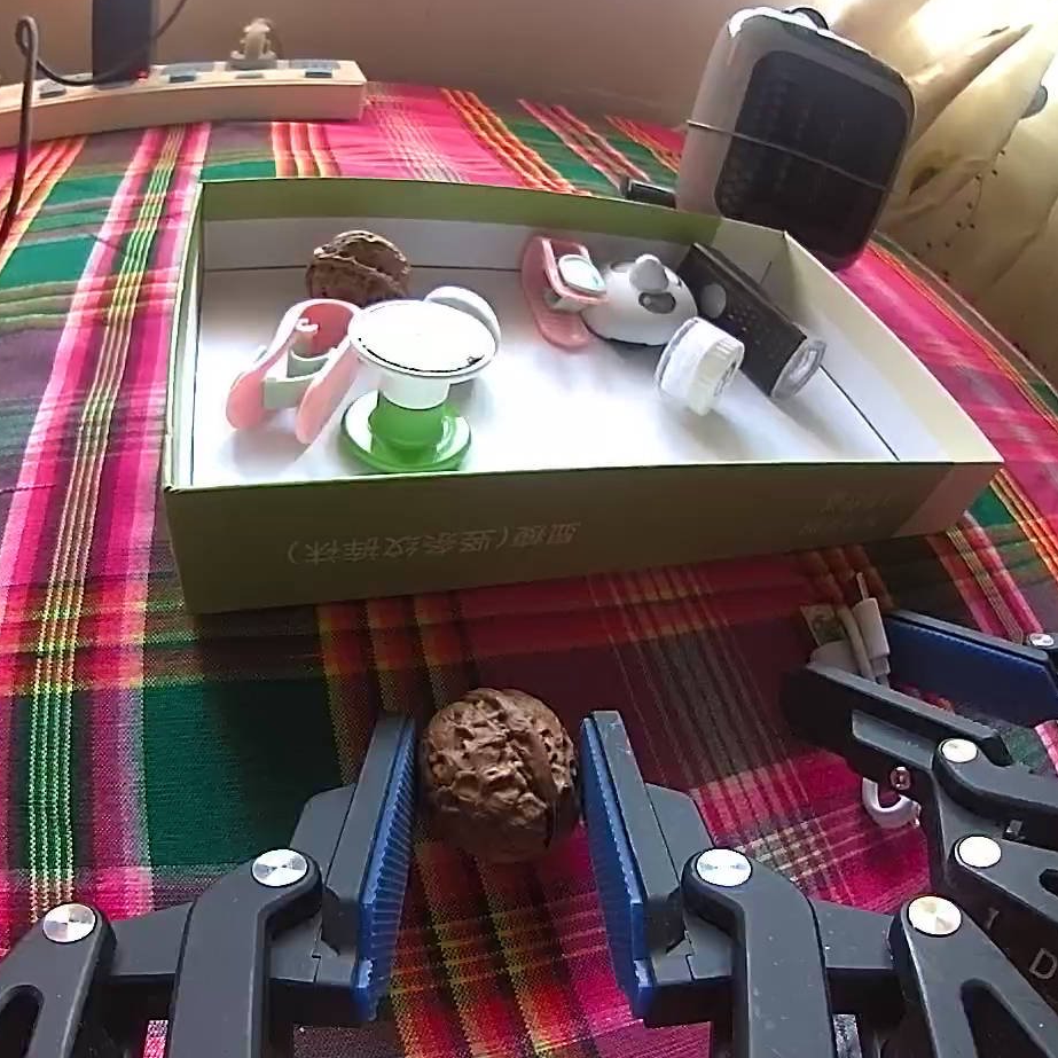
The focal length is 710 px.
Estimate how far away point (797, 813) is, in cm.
13.5
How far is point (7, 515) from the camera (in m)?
0.140
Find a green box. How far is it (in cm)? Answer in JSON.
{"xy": [346, 532], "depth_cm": 12.6}
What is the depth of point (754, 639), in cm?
16.4
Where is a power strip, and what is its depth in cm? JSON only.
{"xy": [296, 87], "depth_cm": 33.5}
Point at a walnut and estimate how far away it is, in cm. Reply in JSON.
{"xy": [499, 769], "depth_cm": 10.6}
